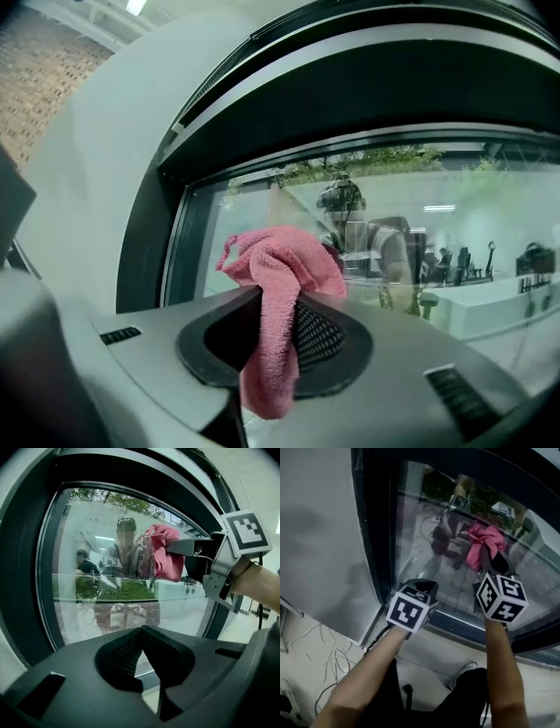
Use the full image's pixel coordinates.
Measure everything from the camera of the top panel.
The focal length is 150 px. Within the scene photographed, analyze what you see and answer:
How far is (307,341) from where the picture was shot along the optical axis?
8.1 cm

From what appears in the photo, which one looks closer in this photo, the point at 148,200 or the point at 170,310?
the point at 170,310

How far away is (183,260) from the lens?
0.992ft

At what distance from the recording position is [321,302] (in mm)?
80

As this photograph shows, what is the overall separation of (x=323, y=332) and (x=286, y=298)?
3.3 cm

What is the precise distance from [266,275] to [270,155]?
0.472ft

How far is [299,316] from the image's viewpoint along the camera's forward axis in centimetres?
9.2

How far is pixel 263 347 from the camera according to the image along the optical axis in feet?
0.298

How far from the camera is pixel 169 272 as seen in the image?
0.272 meters

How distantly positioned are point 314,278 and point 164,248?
1.070 ft

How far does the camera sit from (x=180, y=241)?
0.977ft

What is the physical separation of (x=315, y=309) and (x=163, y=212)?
34.6 cm

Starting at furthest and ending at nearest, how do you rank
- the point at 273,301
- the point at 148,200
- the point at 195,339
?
the point at 148,200 > the point at 273,301 > the point at 195,339

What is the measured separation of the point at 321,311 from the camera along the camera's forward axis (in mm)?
73

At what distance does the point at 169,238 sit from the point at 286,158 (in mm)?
301

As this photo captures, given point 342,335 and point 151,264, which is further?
point 151,264

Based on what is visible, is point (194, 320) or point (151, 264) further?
point (151, 264)

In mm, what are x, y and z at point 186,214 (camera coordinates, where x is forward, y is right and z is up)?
(309, -220, 21)

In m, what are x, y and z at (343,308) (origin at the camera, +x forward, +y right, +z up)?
(0.070, 0.034, -0.046)

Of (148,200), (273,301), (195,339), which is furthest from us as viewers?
(148,200)

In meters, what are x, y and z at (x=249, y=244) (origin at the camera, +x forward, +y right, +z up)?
(0.107, -0.023, -0.015)

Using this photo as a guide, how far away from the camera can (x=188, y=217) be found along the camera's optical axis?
31.3cm

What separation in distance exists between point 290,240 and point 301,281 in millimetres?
30
